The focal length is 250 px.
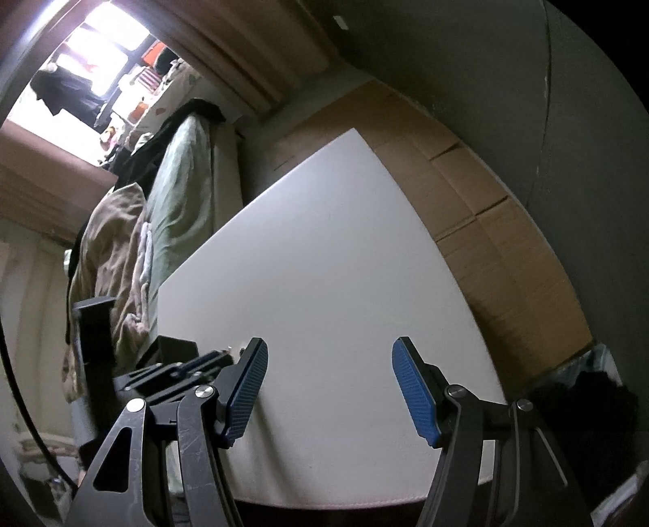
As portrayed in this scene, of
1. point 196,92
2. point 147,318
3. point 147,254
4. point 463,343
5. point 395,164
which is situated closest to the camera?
point 463,343

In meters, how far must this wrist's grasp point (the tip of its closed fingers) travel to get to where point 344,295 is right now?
0.082

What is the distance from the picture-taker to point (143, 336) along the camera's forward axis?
1.280 ft

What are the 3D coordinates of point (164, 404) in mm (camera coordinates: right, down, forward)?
(-61, 47, 69)

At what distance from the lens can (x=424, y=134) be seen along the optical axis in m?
0.727

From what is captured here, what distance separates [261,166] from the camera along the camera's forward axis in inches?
45.29

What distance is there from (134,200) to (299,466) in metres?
0.820

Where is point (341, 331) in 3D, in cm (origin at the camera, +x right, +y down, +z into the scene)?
(1.1, 4.2, 19.9)

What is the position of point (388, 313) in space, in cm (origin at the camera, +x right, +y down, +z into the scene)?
(4.5, 2.6, 18.2)

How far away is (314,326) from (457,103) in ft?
2.377

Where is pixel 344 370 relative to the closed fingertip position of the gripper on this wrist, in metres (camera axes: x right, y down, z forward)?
(0.012, 0.035, 0.058)

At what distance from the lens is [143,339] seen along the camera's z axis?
1.289 ft

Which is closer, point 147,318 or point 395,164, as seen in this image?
point 147,318

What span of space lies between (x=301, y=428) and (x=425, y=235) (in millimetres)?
192

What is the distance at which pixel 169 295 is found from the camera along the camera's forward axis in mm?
373

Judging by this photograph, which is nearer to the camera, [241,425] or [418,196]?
[241,425]

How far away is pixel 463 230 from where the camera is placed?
0.588 metres

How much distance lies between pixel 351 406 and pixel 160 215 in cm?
66.8

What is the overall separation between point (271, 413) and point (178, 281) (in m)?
0.281

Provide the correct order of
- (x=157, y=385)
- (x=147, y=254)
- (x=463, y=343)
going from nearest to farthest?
(x=463, y=343) < (x=157, y=385) < (x=147, y=254)

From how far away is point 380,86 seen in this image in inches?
36.18

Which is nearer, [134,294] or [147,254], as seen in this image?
[134,294]

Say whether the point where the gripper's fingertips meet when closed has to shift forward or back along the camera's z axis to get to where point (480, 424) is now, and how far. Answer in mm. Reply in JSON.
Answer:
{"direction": "back", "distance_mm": 74}

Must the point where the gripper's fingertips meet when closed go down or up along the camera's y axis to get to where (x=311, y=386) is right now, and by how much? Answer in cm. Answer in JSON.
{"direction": "down", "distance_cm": 5.5}

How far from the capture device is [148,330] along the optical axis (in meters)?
0.396

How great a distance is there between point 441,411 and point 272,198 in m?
0.288

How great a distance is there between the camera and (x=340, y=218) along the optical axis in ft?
0.757
